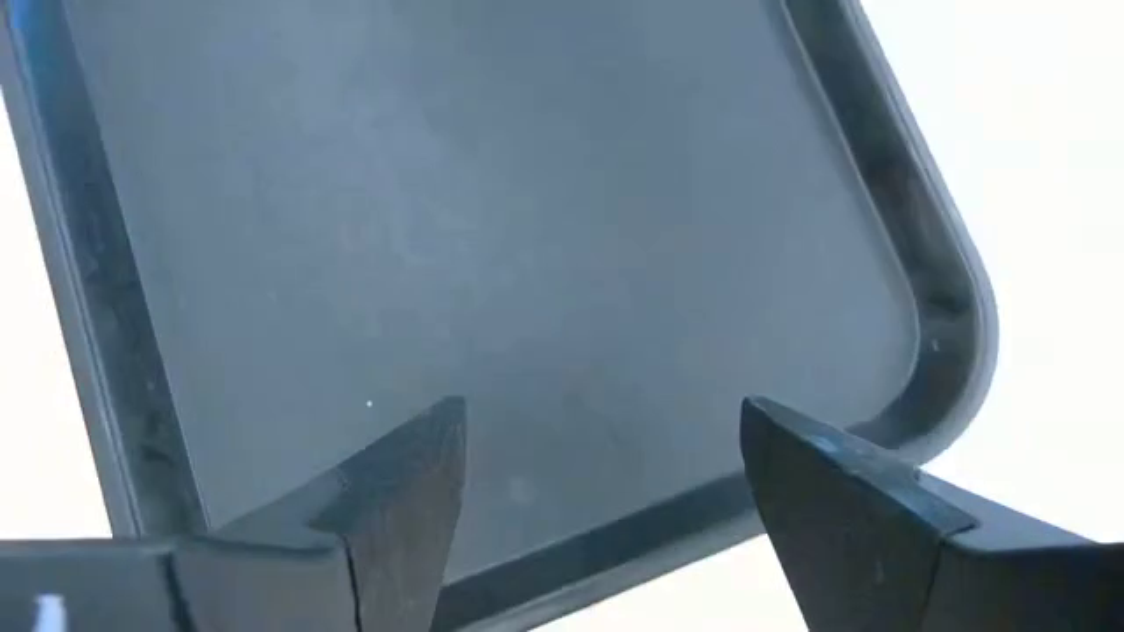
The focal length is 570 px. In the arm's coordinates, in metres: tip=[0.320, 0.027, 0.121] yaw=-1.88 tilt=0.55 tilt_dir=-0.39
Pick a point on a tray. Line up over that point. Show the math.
Tray: at (575, 211)
Where the gripper would land: (568, 423)
Error right in the image ≈ 0.002 m
Error up in the image ≈ 0.091 m
Image right, in the arm's axes = (cos(yaw), sin(yaw)) = (cos(-1.88), sin(-1.88)) = (-0.304, -0.953)
Image up, in the arm's axes = (-sin(yaw), cos(yaw)) = (0.953, -0.304)
Move = error right × image right + error up × image up = 0.002 × (-0.304, -0.953) + 0.091 × (0.953, -0.304) = (0.086, -0.030) m
Goal = tip + move = (0.320, 0.027) + (0.086, -0.030) = (0.406, -0.003) m
Length of the move = √(0.086² + (-0.030)²) = 0.091 m
Lined up already (within 0.02 m)? 0.091 ≥ 0.02, so no
